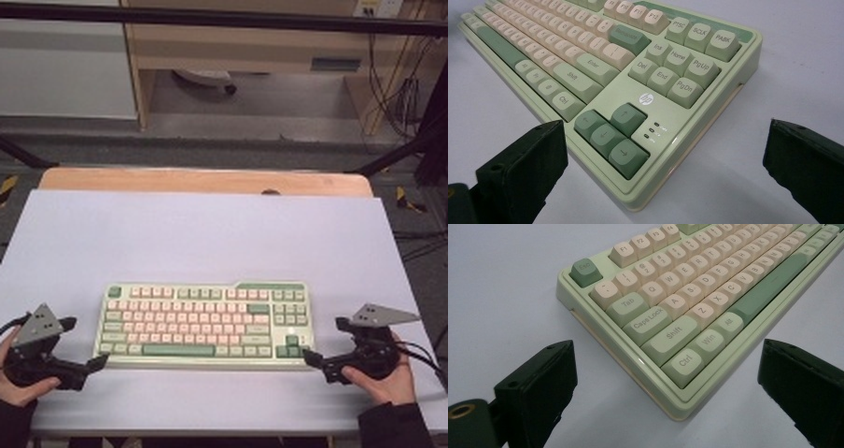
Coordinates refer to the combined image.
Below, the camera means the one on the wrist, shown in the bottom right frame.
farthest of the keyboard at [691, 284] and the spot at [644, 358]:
The keyboard at [691, 284]
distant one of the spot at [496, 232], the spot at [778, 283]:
The spot at [496, 232]
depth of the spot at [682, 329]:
13.4 centimetres
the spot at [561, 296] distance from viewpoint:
17.1 centimetres
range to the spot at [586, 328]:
16.3 centimetres
